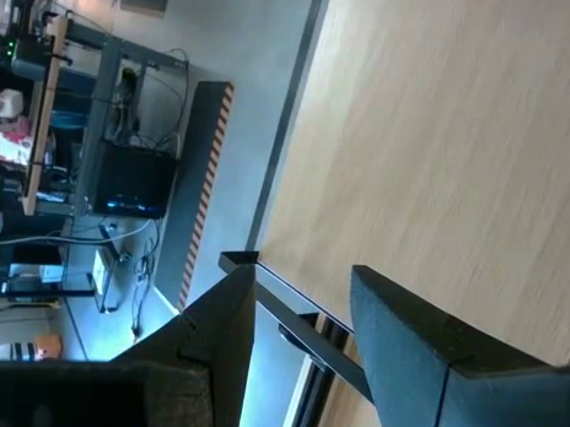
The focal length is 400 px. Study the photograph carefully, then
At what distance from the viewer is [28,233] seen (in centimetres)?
342.1

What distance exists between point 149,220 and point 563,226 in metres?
3.127

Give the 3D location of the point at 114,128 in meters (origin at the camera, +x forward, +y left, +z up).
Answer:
(2.935, 1.279, 0.641)

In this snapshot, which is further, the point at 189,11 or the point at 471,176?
the point at 189,11

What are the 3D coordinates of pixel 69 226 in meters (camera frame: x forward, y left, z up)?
(3.609, 2.003, -0.119)

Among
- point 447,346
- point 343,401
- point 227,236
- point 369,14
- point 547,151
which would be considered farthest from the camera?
point 227,236

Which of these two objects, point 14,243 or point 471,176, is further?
point 14,243

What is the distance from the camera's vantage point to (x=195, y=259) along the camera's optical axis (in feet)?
8.050

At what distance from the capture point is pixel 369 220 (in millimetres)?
227

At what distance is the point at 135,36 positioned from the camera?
3872mm

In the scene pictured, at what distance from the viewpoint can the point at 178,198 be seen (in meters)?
2.738

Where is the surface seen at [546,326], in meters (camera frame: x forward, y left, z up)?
(0.157, -0.102, -0.044)

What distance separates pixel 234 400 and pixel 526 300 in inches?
5.49

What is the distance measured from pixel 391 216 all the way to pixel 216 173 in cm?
222.6

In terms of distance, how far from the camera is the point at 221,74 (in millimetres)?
2482

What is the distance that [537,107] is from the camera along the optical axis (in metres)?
0.168

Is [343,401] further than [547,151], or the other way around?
[343,401]

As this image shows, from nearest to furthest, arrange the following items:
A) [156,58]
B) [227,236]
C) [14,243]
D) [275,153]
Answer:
1. [275,153]
2. [227,236]
3. [156,58]
4. [14,243]

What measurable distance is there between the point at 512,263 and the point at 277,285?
157 millimetres

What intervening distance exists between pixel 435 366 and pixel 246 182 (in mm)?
2087

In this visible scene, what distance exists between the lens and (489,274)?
0.576ft

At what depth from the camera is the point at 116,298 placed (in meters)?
3.416

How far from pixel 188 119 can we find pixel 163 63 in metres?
0.465
